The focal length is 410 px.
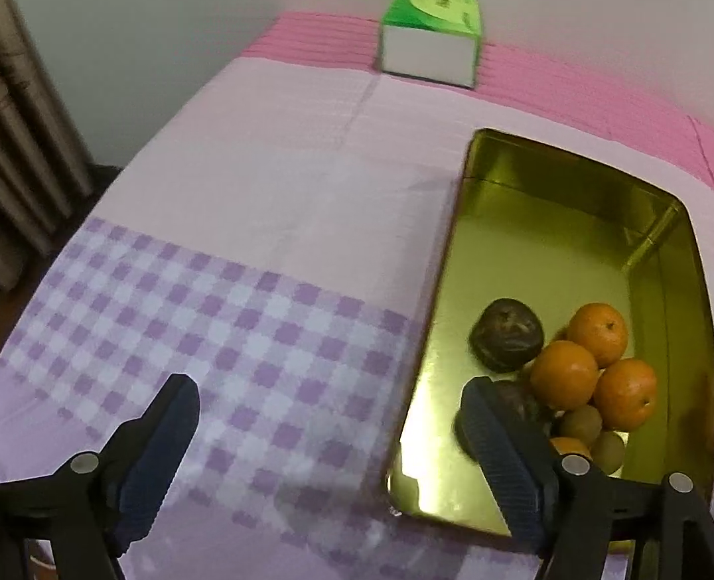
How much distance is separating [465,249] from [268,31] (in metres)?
0.379

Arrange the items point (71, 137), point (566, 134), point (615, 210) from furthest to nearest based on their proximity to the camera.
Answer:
1. point (71, 137)
2. point (566, 134)
3. point (615, 210)

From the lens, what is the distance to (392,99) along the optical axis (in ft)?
1.115

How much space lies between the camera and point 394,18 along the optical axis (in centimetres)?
31.9

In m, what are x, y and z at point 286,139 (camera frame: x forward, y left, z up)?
(0.307, 0.056, 0.120)

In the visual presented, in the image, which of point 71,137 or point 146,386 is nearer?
point 146,386

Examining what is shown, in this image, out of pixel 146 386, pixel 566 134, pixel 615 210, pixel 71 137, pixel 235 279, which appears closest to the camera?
pixel 146 386

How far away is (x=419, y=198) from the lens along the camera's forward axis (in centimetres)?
27.6

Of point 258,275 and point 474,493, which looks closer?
point 474,493

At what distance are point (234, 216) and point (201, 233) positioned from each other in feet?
0.084

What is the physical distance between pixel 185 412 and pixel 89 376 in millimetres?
158

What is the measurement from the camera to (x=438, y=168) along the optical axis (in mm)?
293

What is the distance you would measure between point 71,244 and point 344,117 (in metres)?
0.245

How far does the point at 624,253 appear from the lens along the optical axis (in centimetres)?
25.7

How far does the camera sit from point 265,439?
0.635 ft

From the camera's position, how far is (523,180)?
27.3 cm

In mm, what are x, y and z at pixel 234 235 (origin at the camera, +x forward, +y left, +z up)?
(256, 80, 35)

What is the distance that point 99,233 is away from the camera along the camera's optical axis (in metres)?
0.256

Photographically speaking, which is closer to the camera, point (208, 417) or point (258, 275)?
point (208, 417)

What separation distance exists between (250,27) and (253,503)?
585 mm

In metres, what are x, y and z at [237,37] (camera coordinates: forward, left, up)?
(0.508, 0.174, 0.378)

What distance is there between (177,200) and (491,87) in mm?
316

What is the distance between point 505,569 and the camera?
0.161m
